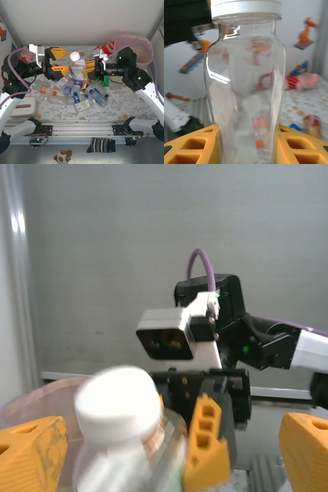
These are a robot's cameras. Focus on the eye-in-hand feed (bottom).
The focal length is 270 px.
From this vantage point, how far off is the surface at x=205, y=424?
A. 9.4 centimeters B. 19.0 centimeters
B. 19.0 centimeters
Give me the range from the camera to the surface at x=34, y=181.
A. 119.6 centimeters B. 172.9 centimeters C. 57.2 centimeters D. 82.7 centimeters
D. 82.7 centimeters
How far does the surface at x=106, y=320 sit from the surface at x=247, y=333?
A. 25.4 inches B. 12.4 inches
A. 25.4 inches
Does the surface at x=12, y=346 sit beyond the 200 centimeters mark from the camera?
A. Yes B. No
B. No
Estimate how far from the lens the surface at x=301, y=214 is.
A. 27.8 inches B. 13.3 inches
A. 27.8 inches
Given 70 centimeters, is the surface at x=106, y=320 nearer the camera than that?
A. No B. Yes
A. No
